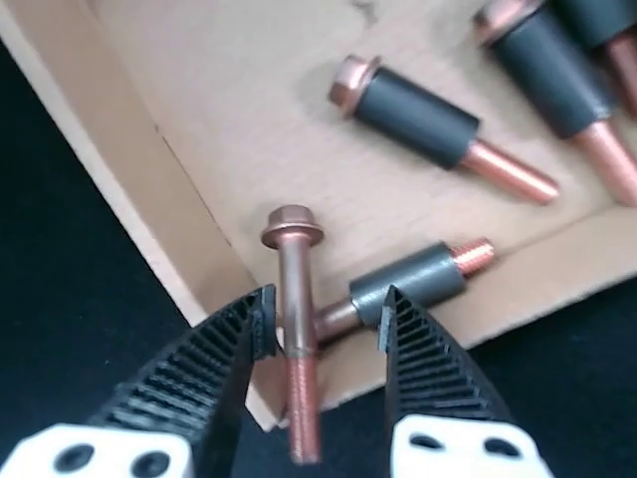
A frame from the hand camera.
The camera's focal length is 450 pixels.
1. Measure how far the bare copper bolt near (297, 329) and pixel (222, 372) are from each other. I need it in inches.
I'd say 1.5 in.
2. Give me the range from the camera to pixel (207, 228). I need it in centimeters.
The camera is 15.5 cm from pixel (207, 228).
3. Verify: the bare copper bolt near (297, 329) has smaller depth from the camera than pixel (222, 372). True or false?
false
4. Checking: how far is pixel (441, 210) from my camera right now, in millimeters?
Estimated at 153 mm.
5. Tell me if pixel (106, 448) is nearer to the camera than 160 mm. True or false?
true
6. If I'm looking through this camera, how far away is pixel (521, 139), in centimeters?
I'd say 14.5 cm.
